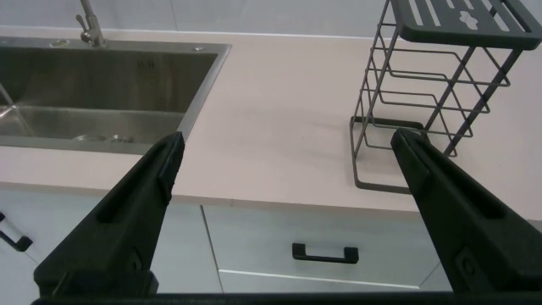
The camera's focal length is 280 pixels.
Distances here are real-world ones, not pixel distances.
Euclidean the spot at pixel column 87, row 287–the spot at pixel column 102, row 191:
309 mm
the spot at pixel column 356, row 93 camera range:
515 mm
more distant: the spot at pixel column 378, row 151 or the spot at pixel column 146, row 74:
The spot at pixel column 146, row 74
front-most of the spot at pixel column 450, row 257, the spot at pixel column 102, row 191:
The spot at pixel column 450, row 257
